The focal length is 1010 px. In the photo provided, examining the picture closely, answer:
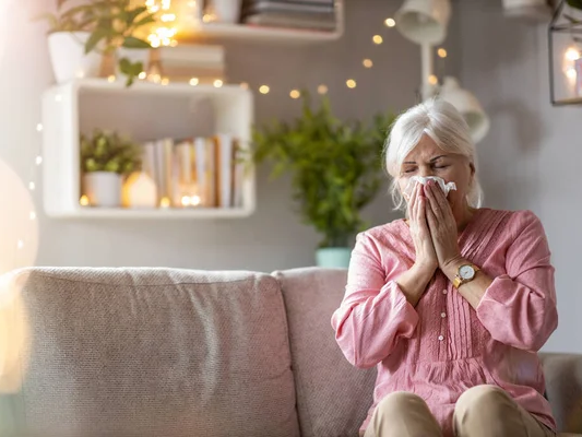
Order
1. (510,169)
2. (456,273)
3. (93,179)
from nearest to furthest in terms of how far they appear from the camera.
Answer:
(456,273)
(93,179)
(510,169)

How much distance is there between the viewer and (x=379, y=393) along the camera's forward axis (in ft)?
7.77

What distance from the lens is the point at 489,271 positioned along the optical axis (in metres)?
2.37

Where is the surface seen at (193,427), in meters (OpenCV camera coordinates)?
(-0.23, 0.49, 2.40)

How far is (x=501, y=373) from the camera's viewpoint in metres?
2.31

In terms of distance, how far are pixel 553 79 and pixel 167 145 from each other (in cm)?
140

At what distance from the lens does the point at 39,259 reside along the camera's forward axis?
11.5ft

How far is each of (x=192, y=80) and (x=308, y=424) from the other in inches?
56.8

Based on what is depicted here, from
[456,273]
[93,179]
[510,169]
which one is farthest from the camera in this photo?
[510,169]

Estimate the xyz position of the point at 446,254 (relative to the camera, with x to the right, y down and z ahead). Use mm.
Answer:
(358, 82, 2337)

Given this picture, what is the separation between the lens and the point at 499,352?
232cm

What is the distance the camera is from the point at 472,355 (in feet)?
7.54

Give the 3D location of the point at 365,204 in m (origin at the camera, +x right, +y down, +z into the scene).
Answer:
(0.28, -0.05, 3.79)

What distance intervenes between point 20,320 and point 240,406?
0.56 metres

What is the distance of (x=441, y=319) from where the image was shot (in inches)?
91.8

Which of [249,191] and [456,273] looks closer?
[456,273]

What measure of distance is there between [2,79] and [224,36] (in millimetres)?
823

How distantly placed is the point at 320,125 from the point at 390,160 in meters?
1.26

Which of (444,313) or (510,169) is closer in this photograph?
(444,313)

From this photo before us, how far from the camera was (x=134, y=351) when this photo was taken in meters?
2.39

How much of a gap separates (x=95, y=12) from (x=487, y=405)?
6.45ft

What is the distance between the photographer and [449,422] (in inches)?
86.7

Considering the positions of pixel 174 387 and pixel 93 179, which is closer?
pixel 174 387
